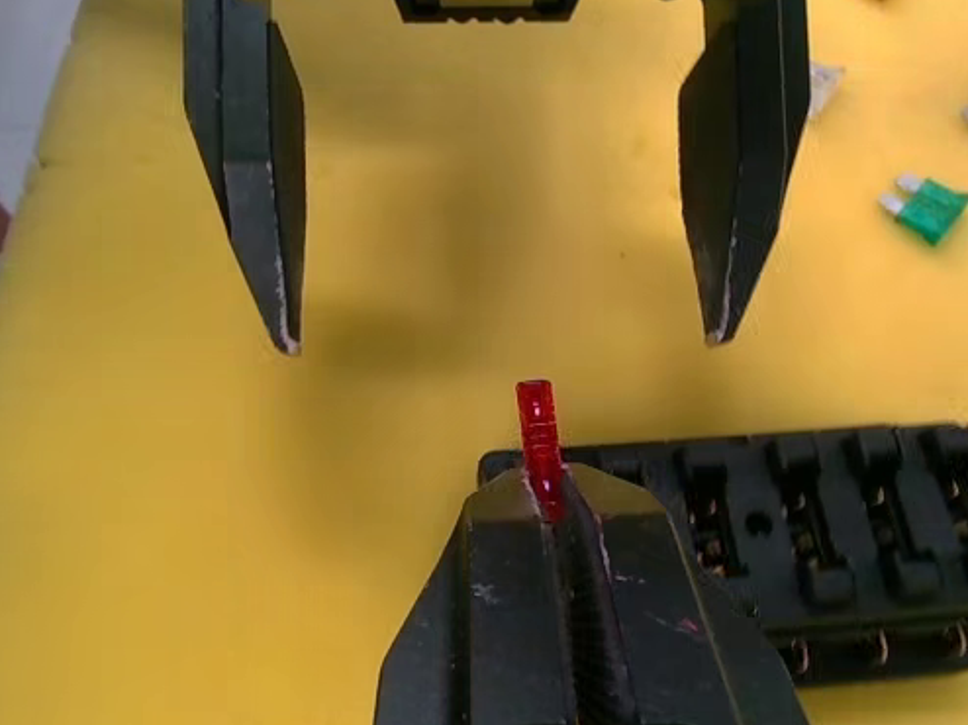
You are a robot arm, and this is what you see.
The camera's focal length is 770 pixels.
**I'm wondering whether the green fuse near (929, 208) is less wide than 0.043 m. Return JSON.**
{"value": true}

**I'm wondering how far the green fuse near (929, 208) is from the red fuse near (541, 447). Give it in m. Return JSON.**
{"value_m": 0.155}

